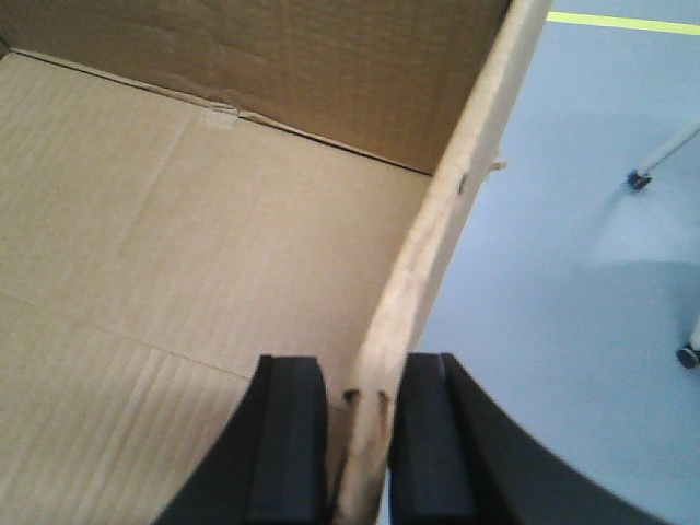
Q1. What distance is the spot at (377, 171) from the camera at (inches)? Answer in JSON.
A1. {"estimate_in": 12.6}

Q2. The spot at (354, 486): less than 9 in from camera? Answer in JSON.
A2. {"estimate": true}

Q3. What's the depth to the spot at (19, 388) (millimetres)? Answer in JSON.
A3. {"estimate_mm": 277}

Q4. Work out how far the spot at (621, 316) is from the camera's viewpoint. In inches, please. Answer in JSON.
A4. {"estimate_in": 49.1}

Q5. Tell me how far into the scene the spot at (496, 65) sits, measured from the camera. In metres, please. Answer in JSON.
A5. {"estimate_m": 0.139}

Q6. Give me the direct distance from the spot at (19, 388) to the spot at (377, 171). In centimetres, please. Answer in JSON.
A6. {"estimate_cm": 22.2}

